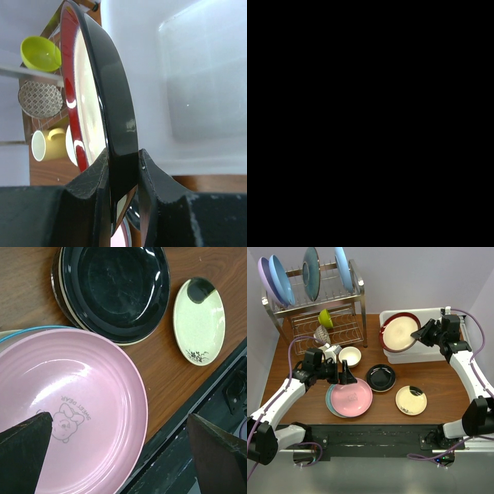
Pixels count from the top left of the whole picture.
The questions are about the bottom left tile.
### Does the small cream plate @ (199, 320) sit beyond the 20 cm mark from the camera? Write 1 for yes and 0 for no.
1

### Depth of the pink plate @ (93, 434) from the viewer, in centimetres?
27.2 cm

### how far away is the pink plate @ (93, 434) from the glossy black plate @ (116, 281)
Measure in centimetres.
18.5 cm

### Is the camera closer to pixel (25, 382) than to the glossy black plate @ (116, 281)? Write 1 for yes and 0 for no.
1

### depth check: pixel (73, 446) vs pixel (7, 420), which is farther
Pixel (73, 446)

